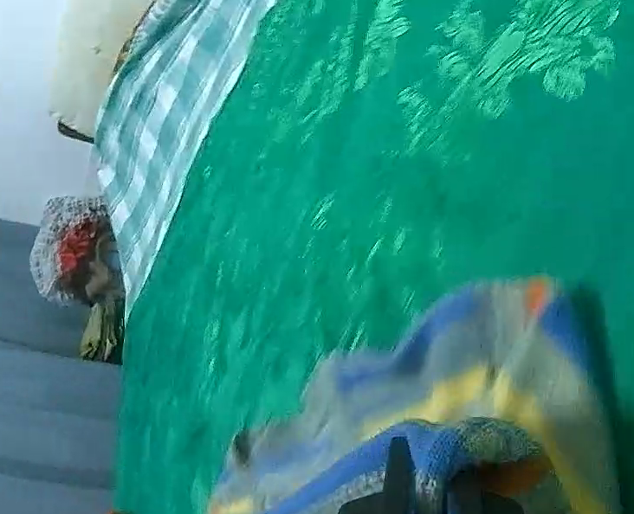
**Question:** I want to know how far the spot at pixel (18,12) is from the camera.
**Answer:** about 151.5 cm

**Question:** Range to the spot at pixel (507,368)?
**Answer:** about 14.5 cm

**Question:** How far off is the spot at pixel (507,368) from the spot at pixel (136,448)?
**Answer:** about 106.0 cm

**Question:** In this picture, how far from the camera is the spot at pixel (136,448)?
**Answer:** about 103.5 cm

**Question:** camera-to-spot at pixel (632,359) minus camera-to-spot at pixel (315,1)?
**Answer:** about -40.9 cm

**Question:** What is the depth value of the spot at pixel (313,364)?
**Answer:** about 29.2 cm

